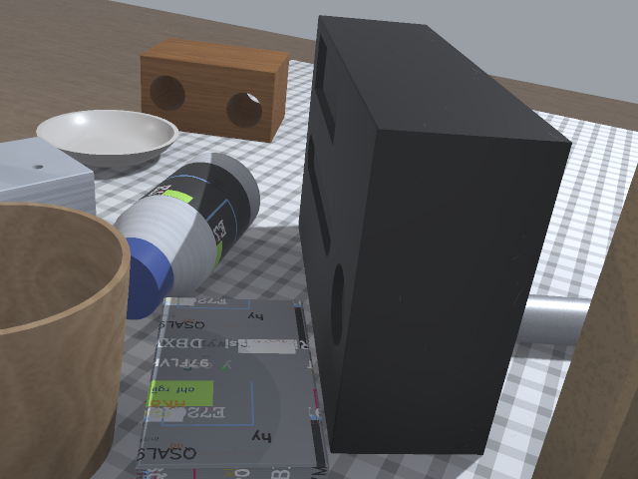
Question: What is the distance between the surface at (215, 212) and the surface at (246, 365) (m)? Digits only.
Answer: 0.103

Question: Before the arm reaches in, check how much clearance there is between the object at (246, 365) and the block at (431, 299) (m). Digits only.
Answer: 0.008

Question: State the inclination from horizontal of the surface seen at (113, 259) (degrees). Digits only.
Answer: 85

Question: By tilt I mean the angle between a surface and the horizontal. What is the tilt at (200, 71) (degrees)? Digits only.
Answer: 90

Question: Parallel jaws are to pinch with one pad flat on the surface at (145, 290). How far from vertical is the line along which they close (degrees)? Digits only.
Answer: 90

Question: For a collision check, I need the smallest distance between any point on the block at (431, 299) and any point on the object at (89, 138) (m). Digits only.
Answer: 0.103

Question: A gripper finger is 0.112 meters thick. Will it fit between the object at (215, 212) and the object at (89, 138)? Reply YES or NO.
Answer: NO

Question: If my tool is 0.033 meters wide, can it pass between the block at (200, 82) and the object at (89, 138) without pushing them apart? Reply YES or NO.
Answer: NO

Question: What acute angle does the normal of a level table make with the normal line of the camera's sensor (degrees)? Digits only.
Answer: 63

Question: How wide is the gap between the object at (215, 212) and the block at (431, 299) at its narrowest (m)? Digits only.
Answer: 0.023

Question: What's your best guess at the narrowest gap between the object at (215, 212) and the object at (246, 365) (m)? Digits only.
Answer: 0.018

